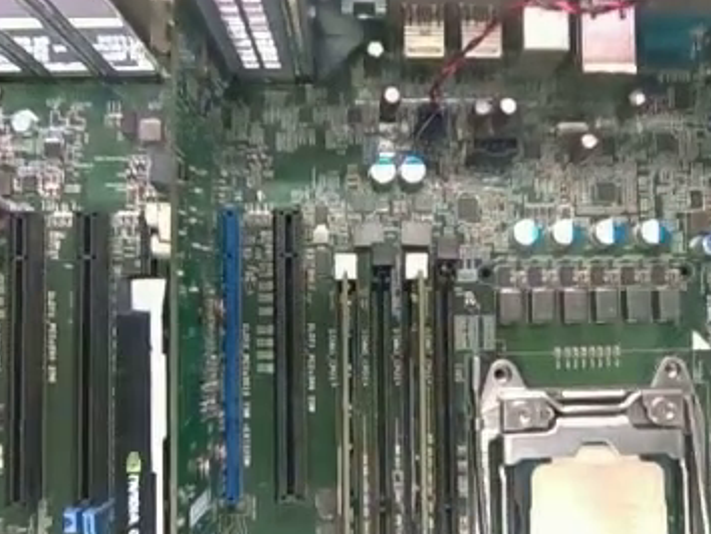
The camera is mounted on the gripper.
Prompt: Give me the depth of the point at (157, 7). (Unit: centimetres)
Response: About 19.4 cm.

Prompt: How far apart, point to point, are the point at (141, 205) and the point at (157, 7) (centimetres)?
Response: About 8.0 cm.

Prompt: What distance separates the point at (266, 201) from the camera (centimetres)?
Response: About 25.8 cm.

